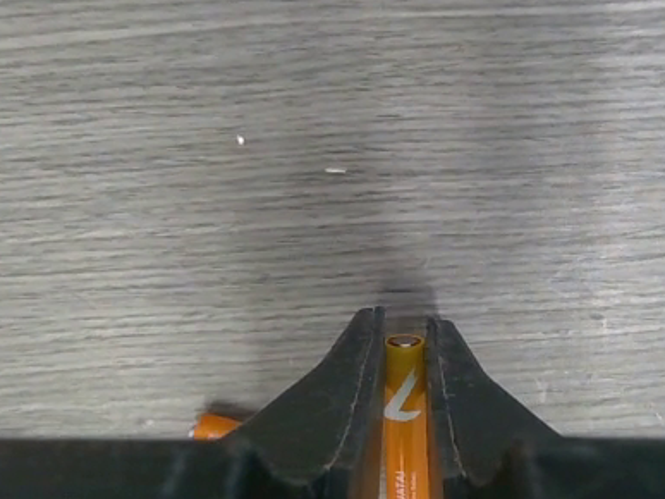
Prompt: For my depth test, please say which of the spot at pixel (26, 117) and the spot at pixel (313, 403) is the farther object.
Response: the spot at pixel (26, 117)

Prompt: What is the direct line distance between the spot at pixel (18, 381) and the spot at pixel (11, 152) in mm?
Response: 53 mm

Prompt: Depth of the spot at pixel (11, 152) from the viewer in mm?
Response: 157 mm

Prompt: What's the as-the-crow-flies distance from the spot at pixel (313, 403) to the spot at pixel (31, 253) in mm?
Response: 95 mm

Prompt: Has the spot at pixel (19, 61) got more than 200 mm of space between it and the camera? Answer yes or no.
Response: no

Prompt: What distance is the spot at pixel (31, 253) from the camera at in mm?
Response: 161 mm

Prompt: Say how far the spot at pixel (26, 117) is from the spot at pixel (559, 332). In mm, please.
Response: 129 mm

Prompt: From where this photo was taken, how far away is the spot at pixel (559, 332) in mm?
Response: 152 mm

